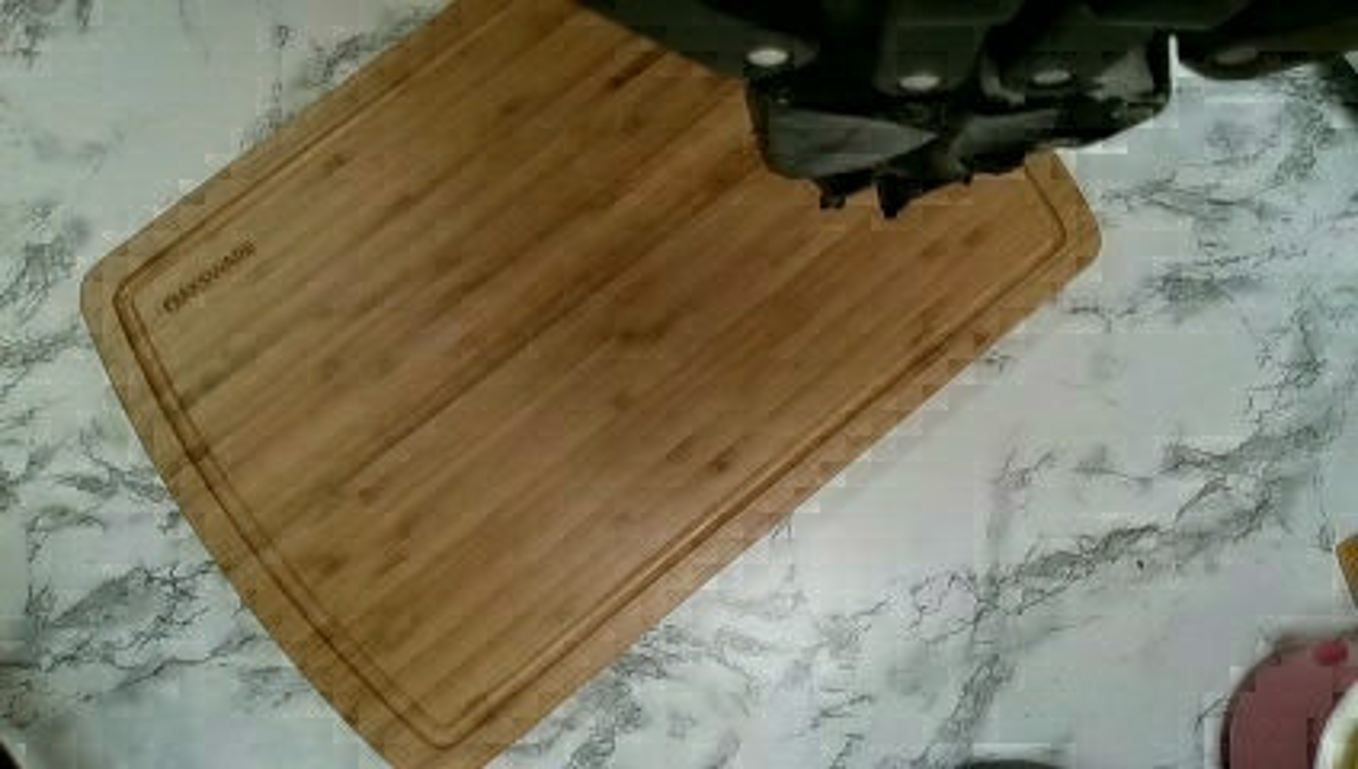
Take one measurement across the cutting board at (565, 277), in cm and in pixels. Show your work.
Real size ≈ 29.3 cm
Endpoints: (381, 54), (768, 523)
Size in pixels = √((768 - 381)² + (523 - 54)²) = 608 px
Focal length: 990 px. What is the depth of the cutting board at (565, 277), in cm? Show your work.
Depth = focal length × real size / size in pixels = 990 × 29.3 / 608 = 47.7 cm
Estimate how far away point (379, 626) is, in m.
0.44
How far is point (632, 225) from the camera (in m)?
0.47
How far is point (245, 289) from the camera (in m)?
0.46
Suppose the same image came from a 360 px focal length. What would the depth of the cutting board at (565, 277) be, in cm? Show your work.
Depth = focal length × real size / size in pixels = 360 × 29.3 / 608 = 17.3 cm
